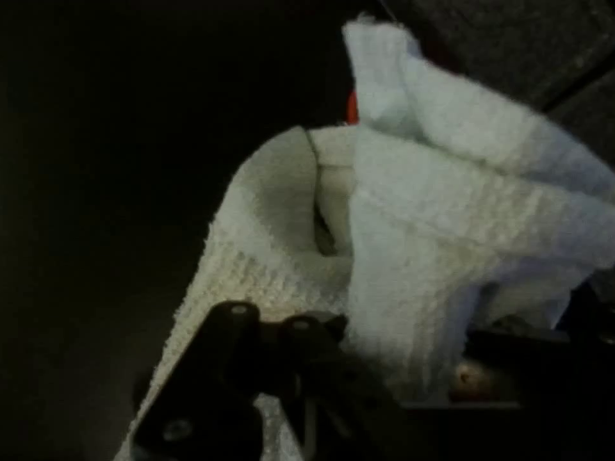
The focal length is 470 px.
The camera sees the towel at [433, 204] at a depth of 11.3 centimeters.
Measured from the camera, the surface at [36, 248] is 19.5 centimeters away.
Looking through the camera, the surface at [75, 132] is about 18.3 centimeters away.
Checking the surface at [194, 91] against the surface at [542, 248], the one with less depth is the surface at [542, 248].
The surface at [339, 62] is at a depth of 18.1 centimeters.
